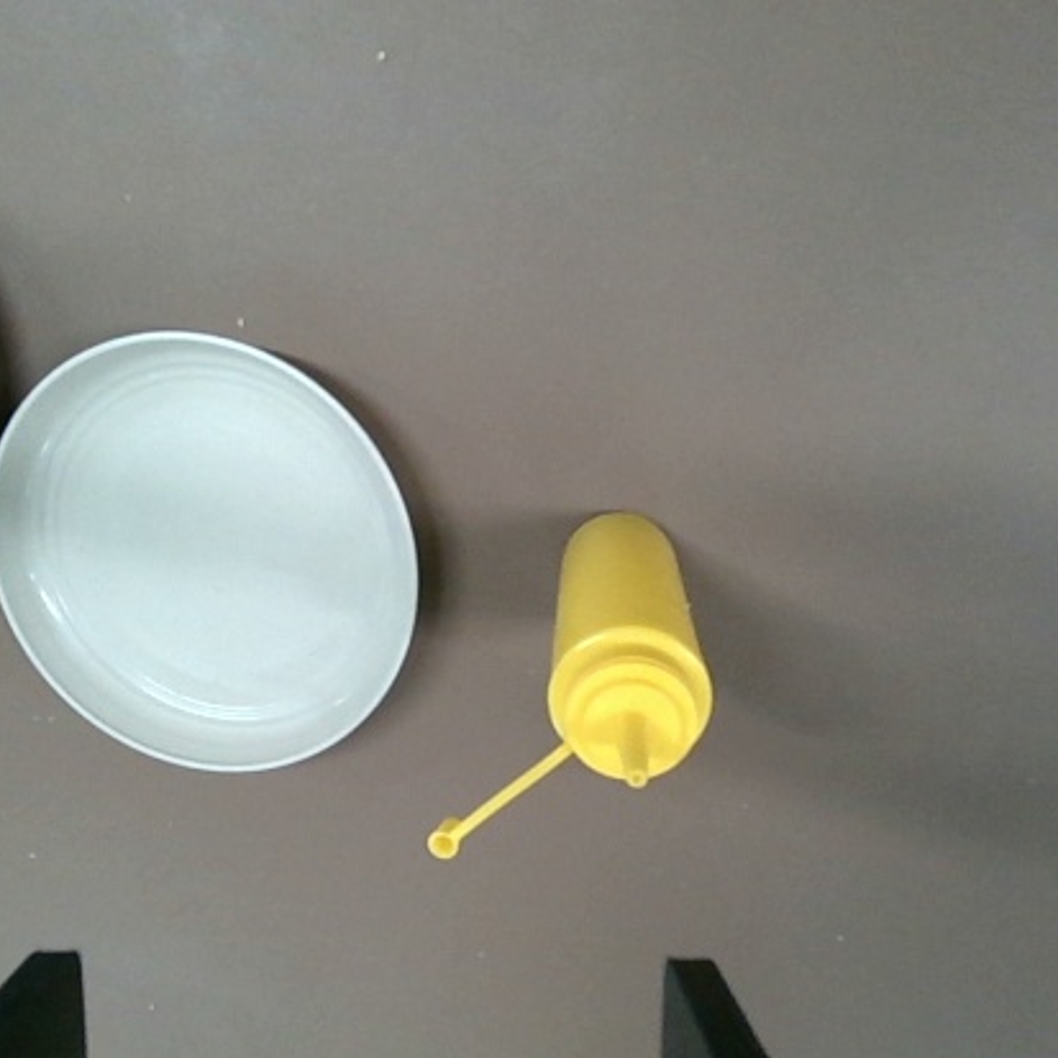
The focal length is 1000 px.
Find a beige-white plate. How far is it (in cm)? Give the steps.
Position in the image: (203, 549)
Opposite edges: (36, 386), (366, 715)
Span in pixels = √((366 - 36)² + (715 - 386)²) = 466 px
Real span ≈ 19.6 cm
Depth = focal length · real span / span in pixels = 1000 · 19.6 / 466 = 42.1 cm
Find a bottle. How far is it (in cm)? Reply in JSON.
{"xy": [626, 644], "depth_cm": 28.8}
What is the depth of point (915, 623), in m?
0.40
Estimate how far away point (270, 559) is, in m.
0.44
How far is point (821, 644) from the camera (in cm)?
41.5
